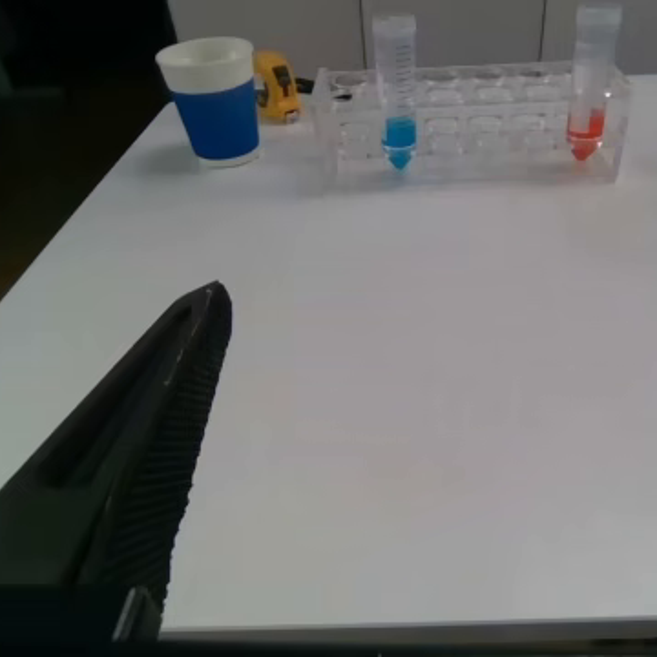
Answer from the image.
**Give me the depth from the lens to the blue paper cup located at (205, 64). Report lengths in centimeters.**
Roughly 45.5 centimeters from the viewpoint.

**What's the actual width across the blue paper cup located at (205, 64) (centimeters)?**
I'd put it at 6.5 centimeters.

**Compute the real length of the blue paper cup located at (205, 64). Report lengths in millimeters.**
Estimated 105 millimeters.

